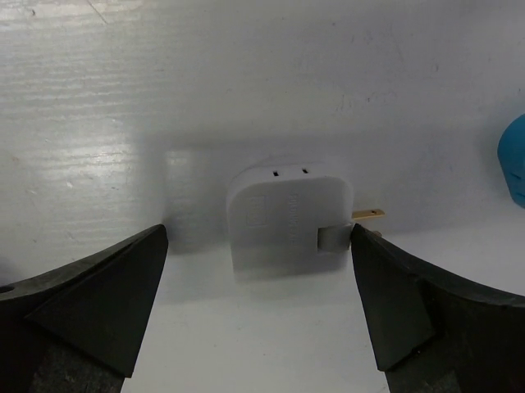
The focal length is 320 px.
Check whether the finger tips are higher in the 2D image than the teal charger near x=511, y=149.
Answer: No.
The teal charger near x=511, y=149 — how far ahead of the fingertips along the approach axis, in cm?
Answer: Close to 2.9 centimetres.
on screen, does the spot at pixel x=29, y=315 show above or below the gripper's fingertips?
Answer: The spot at pixel x=29, y=315 appears below the gripper's fingertips in the image.
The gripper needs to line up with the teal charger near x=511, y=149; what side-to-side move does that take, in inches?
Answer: It's 4.6 inches right.
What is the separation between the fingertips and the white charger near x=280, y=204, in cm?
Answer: 2.2 centimetres.
